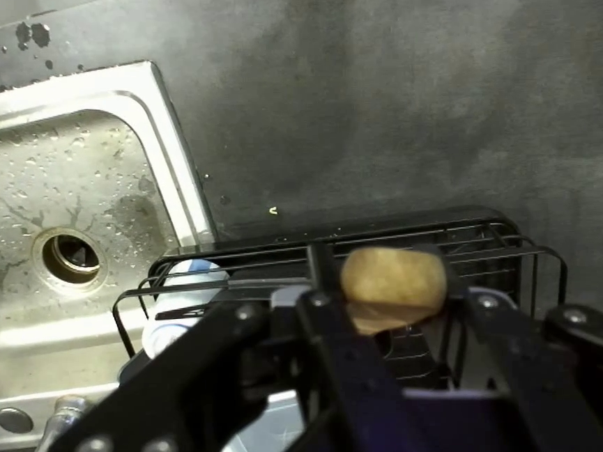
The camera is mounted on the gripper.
Between pixel (550, 67) and the brown spatula at (394, 277), how far is it, in centimetres?
41.4
What's the distance from my viewpoint to pixel (161, 430), in centimetres?
8.4
How far is it from pixel (254, 320) over to pixel (136, 241), in centimetres?
64.5
Determine the distance from pixel (6, 10) to pixel (154, 301). (Unit: centimetres)
29.8
Pixel (254, 320) is how far from the camera, in centimetres?
11.7
What distance is the brown spatula at (394, 277) from the camera at, in centimetres?
13.8
What's the z-distance of pixel (6, 10) from the camera, in centimetres?
45.7
Pixel (307, 114): less than 30 cm from camera? (yes/no)
no
